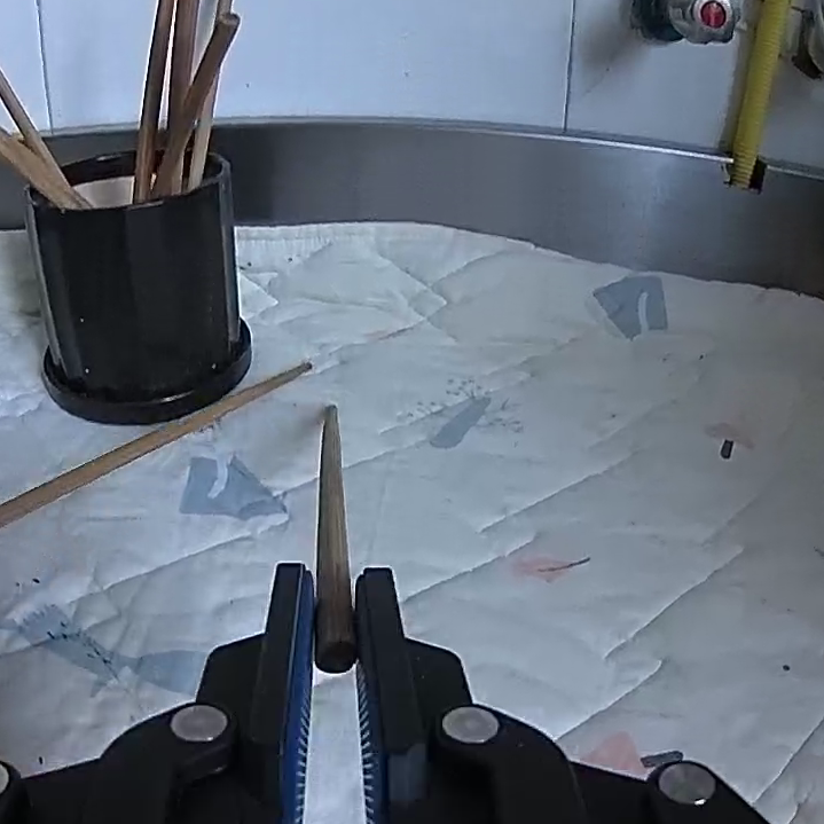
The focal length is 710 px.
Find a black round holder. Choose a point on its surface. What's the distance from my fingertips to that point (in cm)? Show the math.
Where the fingertips would meet: pixel (333, 592), depth ≈ 12.9 cm
Black round holder: pixel (141, 297), depth ≈ 30.7 cm
Ahead = object depth − fingertip depth = 30.7 − 12.9 = 17.8 cm
Right of the fingertips ≈ -8.5 cm
Down from the fingertips ≈ -8.2 cm
Total distance = √(ahead² + right² + down²) = √(17.8² + (-8.5)² + (-8.2)²) = 21.4 cm
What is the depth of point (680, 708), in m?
0.197
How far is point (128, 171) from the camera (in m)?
0.367
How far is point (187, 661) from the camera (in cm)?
22.2
